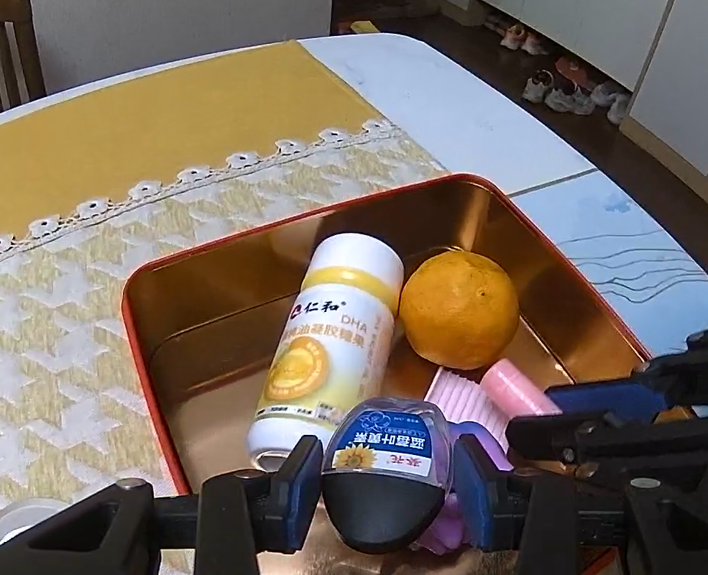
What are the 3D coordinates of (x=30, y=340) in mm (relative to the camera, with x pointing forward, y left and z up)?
(253, 175, -26)

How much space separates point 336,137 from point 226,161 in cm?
8.1

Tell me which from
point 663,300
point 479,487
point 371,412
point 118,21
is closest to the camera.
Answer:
point 479,487

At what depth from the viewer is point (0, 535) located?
0.164m

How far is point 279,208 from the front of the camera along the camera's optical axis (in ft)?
1.078

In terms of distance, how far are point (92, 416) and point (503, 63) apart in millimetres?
2339

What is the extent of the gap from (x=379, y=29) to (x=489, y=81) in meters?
0.613

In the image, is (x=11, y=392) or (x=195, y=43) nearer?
(x=11, y=392)

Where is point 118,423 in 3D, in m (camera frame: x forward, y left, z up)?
(0.228, 0.111, -0.062)

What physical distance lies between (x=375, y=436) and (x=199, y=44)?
1.178 m

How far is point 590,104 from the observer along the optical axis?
74.89 inches

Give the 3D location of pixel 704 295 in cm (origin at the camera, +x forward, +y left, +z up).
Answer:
(31.6, -24.1, -0.2)

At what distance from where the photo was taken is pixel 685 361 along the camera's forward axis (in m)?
0.160

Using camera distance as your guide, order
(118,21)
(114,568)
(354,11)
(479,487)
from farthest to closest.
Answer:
1. (354,11)
2. (118,21)
3. (479,487)
4. (114,568)

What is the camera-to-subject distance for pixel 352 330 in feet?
0.680

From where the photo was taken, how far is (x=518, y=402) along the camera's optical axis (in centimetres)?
19.9

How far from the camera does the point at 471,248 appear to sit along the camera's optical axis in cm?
28.9

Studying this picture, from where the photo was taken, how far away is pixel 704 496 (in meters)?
0.092

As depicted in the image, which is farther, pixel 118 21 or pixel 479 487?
pixel 118 21

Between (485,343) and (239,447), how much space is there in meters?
0.114

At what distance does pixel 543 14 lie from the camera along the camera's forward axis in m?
1.988

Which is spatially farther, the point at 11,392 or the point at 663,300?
the point at 663,300

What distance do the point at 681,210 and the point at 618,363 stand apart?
1.719 m
